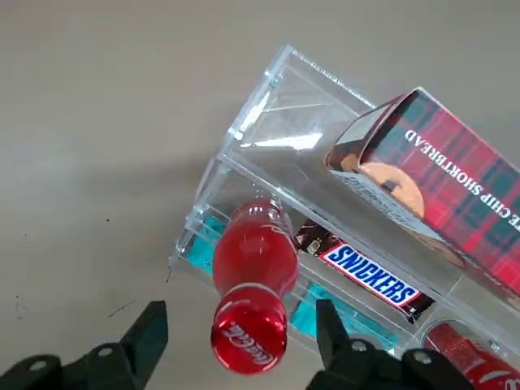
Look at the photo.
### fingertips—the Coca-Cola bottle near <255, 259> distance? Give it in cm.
2.4 cm

